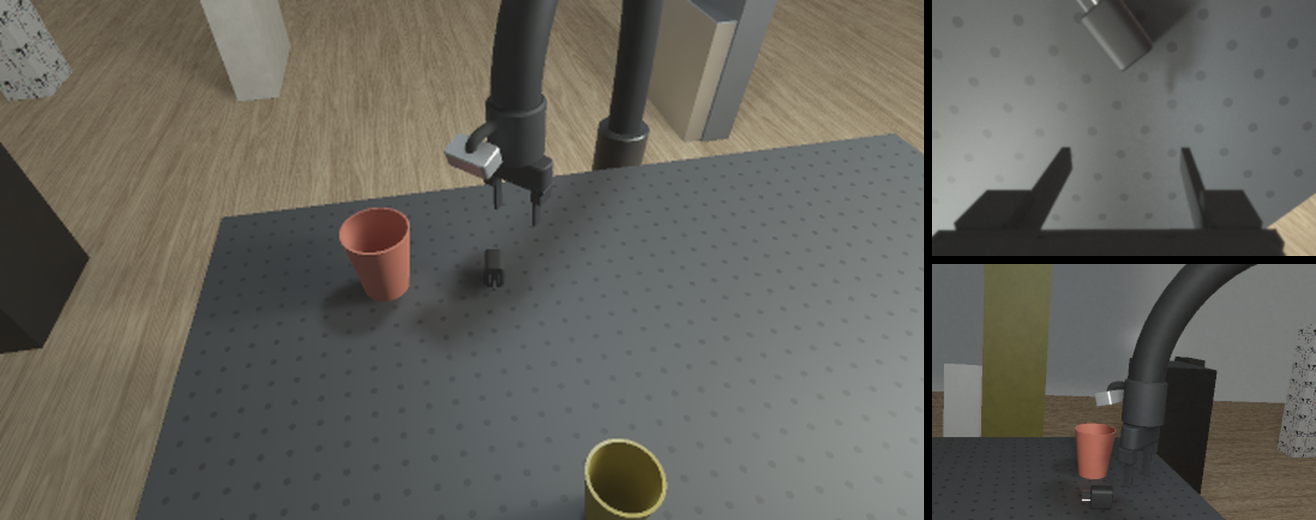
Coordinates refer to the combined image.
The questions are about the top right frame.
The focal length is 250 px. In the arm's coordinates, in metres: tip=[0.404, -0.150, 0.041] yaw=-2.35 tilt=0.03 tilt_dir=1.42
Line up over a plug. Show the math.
Plug: pixel (1113, 28)
Where the gripper would land: (1134, 115)
Error right in the image ≈ -0.008 m
Error up in the image ≈ 0.065 m
Image right, in the arm's axes = (cos(yaw), sin(yaw)) = (cos(-2.35), sin(-2.35)) = (-0.703, -0.711)
Image up, in the arm's axes = (-sin(yaw), cos(yaw)) = (0.711, -0.703)
Move = error right · image right + error up · image up = -0.008 · (-0.703, -0.711) + 0.065 · (0.711, -0.703) = (0.052, -0.040) m
Target = tip + move = (0.404, -0.150) + (0.052, -0.040) = (0.456, -0.190) m
Length of the move = √(0.052² + (-0.040)²) = 0.066 m
Already lined up (within 0.02 m)? 0.066 ≥ 0.02, so no
